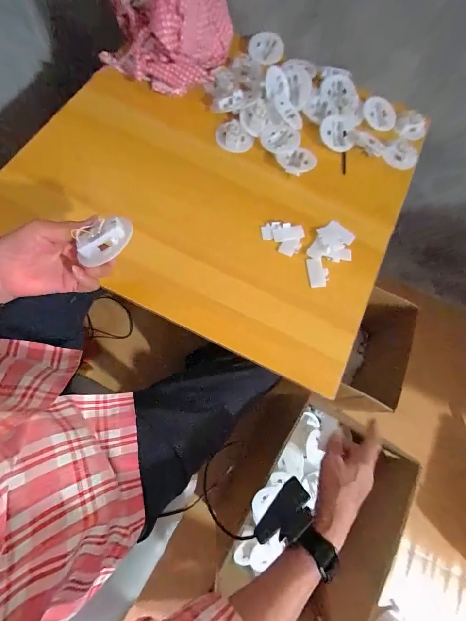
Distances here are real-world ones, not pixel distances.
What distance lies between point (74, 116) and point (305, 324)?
21.19 inches

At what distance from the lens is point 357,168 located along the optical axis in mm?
511

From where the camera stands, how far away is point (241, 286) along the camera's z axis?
0.429 meters

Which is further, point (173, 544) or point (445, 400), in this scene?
point (445, 400)

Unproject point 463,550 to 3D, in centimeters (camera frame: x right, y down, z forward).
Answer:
(62.4, 65.2, 77.8)

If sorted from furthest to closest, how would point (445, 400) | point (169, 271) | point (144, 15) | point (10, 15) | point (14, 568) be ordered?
point (445, 400)
point (10, 15)
point (144, 15)
point (169, 271)
point (14, 568)

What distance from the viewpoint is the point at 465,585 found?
78.9cm

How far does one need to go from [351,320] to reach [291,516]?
25.6 centimetres

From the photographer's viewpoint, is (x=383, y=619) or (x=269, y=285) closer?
(x=269, y=285)

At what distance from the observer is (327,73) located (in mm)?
538

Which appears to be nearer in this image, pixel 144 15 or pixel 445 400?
pixel 144 15

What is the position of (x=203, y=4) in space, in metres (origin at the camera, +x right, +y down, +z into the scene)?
(-0.048, -0.498, 0.466)

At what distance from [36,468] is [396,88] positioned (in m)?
0.840

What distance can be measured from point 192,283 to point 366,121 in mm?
442

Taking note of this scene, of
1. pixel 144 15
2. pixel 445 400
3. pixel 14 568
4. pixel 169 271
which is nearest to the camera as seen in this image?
pixel 14 568

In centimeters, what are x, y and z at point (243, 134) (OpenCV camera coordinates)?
(1.9, -30.7, 49.9)

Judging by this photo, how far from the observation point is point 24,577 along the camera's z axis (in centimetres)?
23.4

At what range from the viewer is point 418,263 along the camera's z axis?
0.849 meters

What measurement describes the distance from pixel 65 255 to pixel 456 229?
35.29 inches

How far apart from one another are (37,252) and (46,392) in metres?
0.159

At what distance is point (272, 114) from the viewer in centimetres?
49.6

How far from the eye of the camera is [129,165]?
1.617 ft

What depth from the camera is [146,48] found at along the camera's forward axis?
480 millimetres
